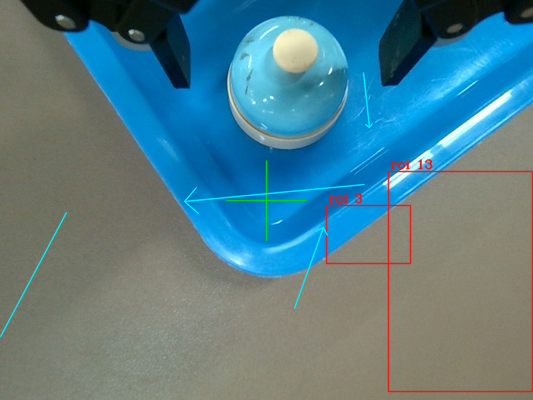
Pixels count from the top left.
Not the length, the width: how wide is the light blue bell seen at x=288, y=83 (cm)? 5.8
